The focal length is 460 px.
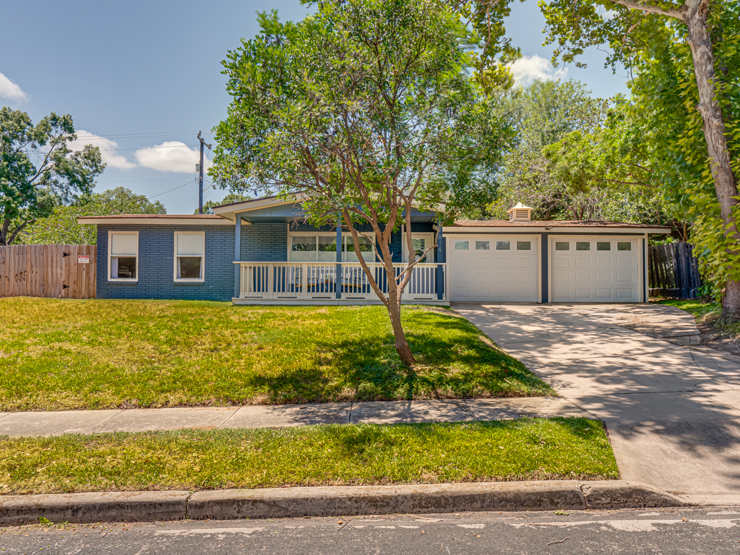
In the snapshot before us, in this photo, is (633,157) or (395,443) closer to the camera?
(395,443)

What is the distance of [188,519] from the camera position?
3.31 meters

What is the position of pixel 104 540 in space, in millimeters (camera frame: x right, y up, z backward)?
(-1794, -1776, -3022)

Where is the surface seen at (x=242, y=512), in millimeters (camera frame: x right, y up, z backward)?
(-940, -1733, -3346)

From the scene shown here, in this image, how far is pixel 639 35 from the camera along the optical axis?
1202 cm

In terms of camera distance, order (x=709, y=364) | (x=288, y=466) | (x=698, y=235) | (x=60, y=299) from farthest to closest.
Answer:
(x=60, y=299), (x=698, y=235), (x=709, y=364), (x=288, y=466)

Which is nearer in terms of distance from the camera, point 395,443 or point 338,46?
point 395,443

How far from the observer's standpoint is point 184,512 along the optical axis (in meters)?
3.32

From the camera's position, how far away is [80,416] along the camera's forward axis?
5428mm

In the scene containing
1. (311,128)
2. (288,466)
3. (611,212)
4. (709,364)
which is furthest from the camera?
(611,212)

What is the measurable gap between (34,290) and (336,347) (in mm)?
13727

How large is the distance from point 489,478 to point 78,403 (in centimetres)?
531

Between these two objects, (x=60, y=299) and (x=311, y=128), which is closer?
(x=311, y=128)

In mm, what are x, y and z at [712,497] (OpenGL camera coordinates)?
(2632, -1695, -3635)

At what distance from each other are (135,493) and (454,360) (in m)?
4.96

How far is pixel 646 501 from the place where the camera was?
357 centimetres

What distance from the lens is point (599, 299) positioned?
53.3 ft

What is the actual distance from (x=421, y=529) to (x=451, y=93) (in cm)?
528

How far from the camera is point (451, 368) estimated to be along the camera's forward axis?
22.6 feet

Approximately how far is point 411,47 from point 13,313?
1118cm

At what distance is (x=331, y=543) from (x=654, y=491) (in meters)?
2.50

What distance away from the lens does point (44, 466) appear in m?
3.78

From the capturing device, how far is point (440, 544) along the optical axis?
2.97 metres
